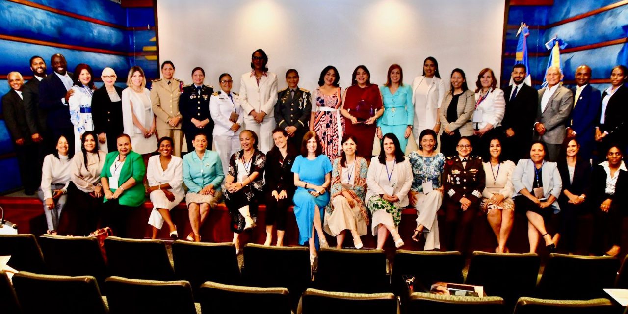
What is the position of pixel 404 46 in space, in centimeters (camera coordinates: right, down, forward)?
(136, -166, 672)

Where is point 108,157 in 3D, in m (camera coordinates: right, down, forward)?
(-2.09, 0.01, 4.54)

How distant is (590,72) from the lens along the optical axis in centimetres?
522

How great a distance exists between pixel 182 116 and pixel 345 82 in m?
2.60

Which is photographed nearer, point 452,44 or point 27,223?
point 27,223

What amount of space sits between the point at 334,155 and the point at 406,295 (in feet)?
10.7

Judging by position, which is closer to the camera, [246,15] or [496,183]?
[496,183]

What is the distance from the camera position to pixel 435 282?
8.00 feet

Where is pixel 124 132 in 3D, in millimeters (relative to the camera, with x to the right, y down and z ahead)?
(-2261, -296, 5340)

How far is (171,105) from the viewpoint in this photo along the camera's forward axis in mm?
5574

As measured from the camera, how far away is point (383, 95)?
211 inches

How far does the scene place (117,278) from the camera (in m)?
2.17

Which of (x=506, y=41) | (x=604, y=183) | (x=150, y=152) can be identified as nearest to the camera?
(x=604, y=183)

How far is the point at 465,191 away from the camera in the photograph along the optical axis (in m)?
4.23

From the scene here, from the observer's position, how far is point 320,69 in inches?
271

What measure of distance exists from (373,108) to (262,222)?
6.35 ft

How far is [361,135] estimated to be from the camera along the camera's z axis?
5.39 meters

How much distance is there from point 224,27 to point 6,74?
296cm

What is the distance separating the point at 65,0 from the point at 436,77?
5163 mm

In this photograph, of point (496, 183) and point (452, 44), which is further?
point (452, 44)

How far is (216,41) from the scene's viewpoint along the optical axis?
695 cm

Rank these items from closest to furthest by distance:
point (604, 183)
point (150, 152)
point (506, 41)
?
1. point (604, 183)
2. point (150, 152)
3. point (506, 41)

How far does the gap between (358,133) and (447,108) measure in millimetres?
1076
